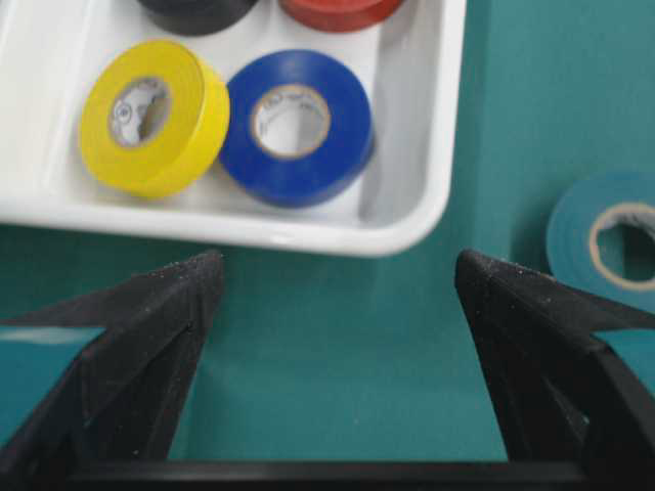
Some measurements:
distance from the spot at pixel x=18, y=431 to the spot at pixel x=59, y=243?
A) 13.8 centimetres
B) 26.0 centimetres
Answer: B
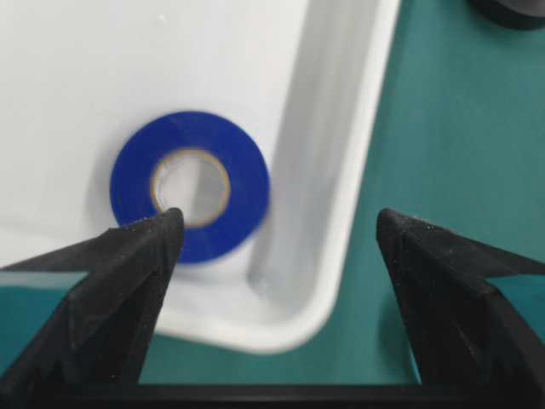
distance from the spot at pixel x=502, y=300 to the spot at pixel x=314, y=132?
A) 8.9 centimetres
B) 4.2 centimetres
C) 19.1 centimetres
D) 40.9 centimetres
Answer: C
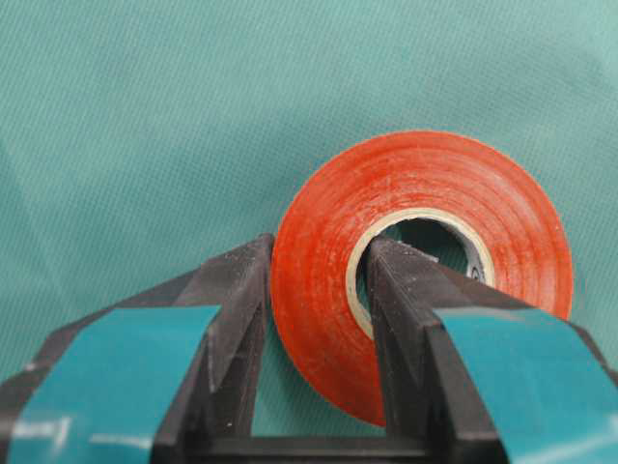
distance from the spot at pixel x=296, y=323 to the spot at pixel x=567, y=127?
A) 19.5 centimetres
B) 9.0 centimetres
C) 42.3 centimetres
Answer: B
